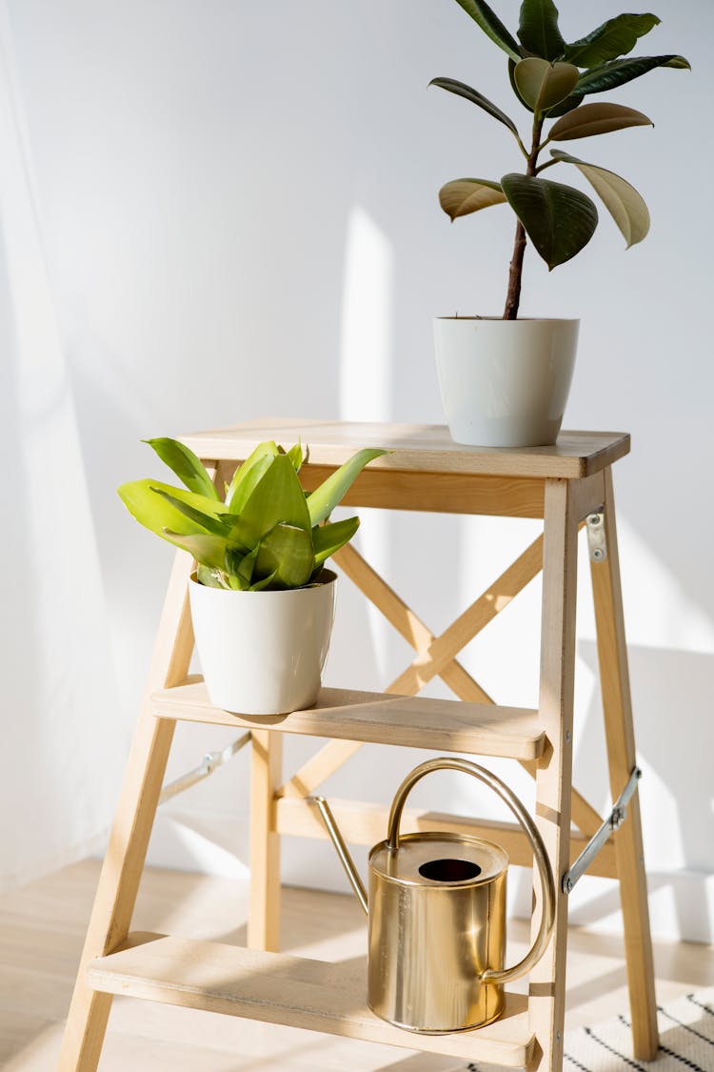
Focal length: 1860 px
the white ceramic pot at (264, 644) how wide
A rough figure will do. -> Around 0.1 m
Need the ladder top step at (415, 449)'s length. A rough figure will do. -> Around 0.4 m
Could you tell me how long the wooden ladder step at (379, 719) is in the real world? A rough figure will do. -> Around 0.3 m
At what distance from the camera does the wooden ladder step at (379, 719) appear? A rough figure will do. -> Around 1.6 m
